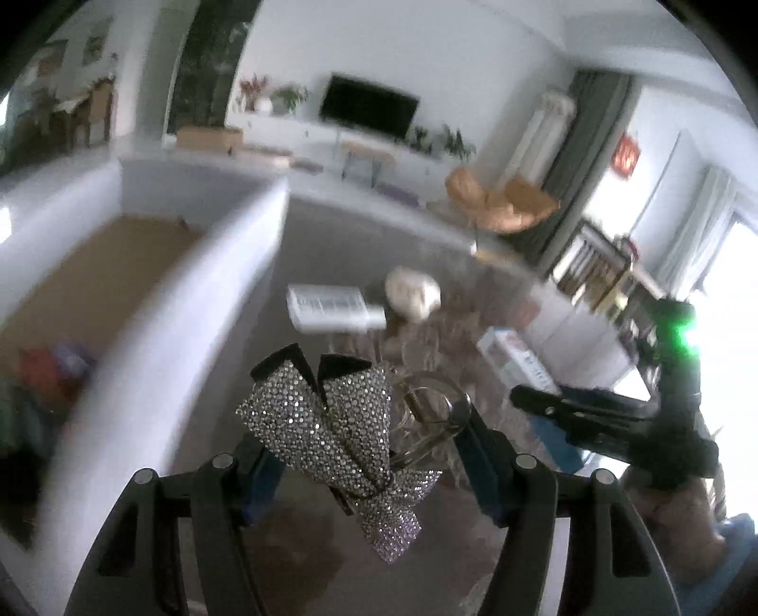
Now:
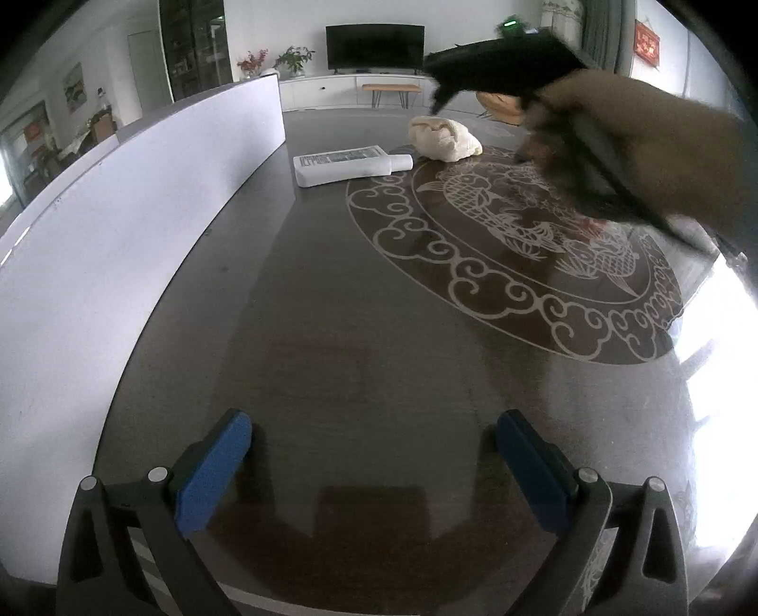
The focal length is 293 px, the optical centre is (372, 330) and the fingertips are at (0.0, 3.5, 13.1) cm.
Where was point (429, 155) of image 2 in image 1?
[399, 314]
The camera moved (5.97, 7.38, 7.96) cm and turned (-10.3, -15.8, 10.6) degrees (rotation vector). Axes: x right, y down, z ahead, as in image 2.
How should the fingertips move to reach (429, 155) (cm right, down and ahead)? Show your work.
Match in image 1: (399, 314)
Lens distortion: too large to triangulate
Depth by eye ≈ 26.0 cm
Right of the camera ≈ 5.9 cm
Down from the camera ≈ -18.1 cm
From the fingertips = (right, down, depth) - fingertips = (5.9, -18.1, 26.0) - (0.0, 3.5, 13.1) = (5.9, -21.6, 12.9) cm
Between the fingers? no
